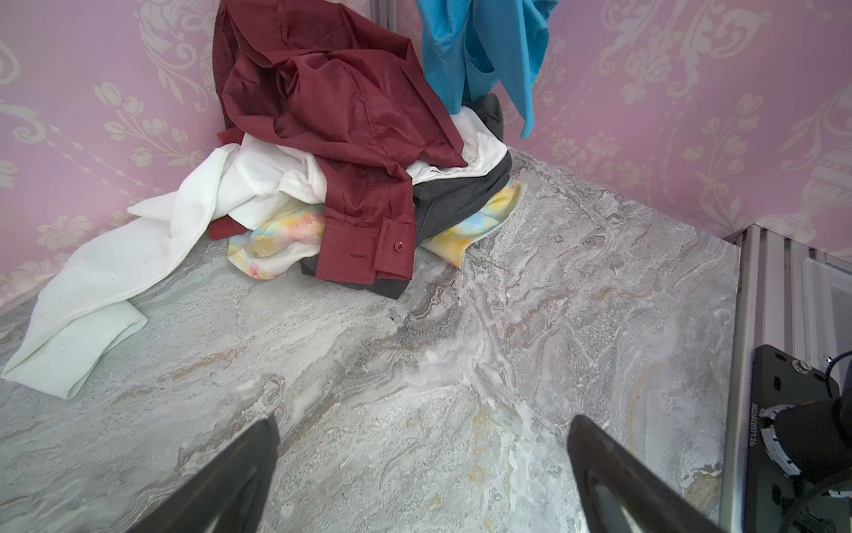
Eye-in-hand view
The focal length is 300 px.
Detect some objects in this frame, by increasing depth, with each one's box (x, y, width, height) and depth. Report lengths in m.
maroon shirt: [213, 0, 253, 284]; 0.332 m
yellow tie-dye cloth: [228, 203, 96, 77]; 0.345 m
dark gray cloth: [300, 94, 212, 205]; 0.372 m
yellow tie-dye cloth: [420, 179, 106, 90]; 0.373 m

